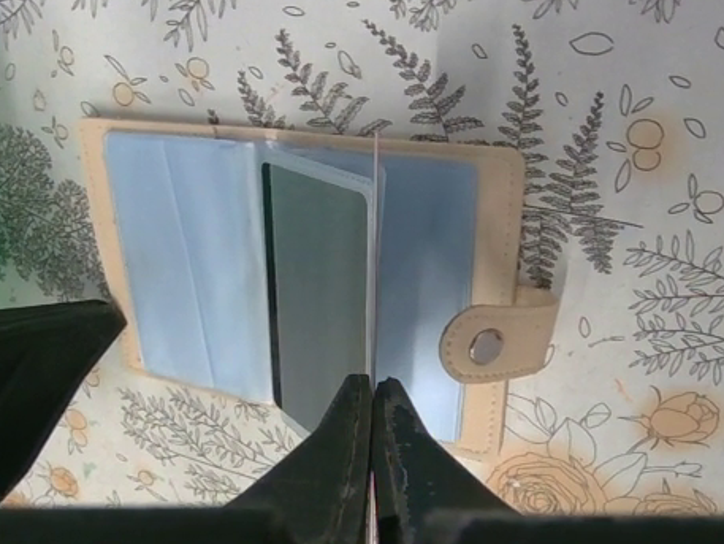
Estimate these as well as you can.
<question>How far does the camera sit from the point at 487,251?</question>
<answer>Close to 7.9 in.</answer>
<question>Kindly provide the distance between the point at 487,251 and the point at 366,246.</question>
<answer>Somewhere around 1.4 in.</answer>
<question>For this photo, is the point at 433,344 or the point at 49,164 closer to the camera?</question>
<answer>The point at 433,344, by the look of it.</answer>
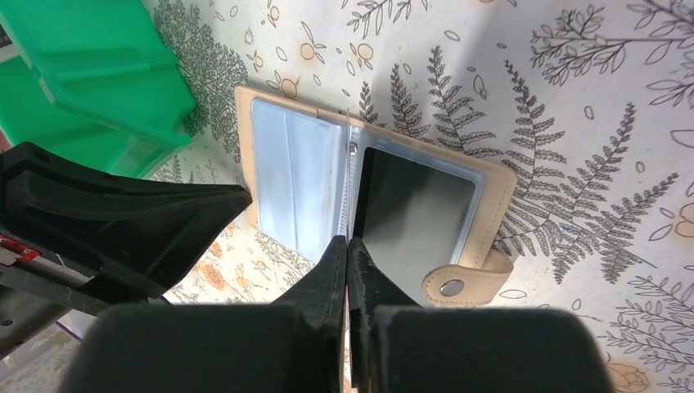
<question>How far does the camera sit from the point at 581,167?</question>
<answer>Close to 5.2 in.</answer>
<question>Kindly provide the distance between the point at 84,139 and the point at 452,221.</question>
<answer>Somewhere around 11.1 in.</answer>
<question>For this photo, is the point at 452,221 or the point at 84,139 closer to the camera?</question>
<answer>The point at 452,221, by the look of it.</answer>
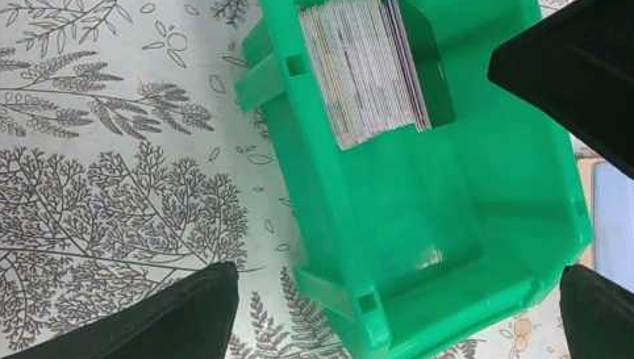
<question>How far does the camera sit from the point at 438,239?</question>
<answer>Close to 12.0 in.</answer>
<question>Kindly provide the distance between the point at 432,291 and the point at 343,124.</question>
<answer>Somewhere around 4.8 in.</answer>
<question>For this photo, is the point at 343,124 or the point at 224,228 closer to the camera?</question>
<answer>The point at 343,124, by the look of it.</answer>
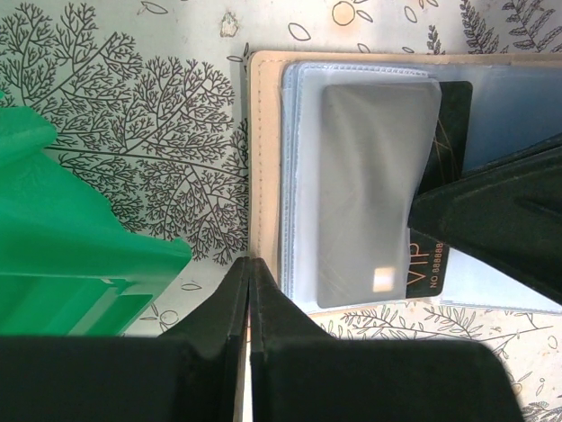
<question>How far does the camera sit from the point at 72,202?</question>
<answer>Close to 4.1 in.</answer>
<question>Kindly provide the distance between the point at 72,202 and the point at 42,45.</question>
<answer>Somewhere around 2.0 in.</answer>
<question>For this photo, is the point at 224,29 or the point at 194,283 closer to the camera?</question>
<answer>The point at 224,29, by the look of it.</answer>
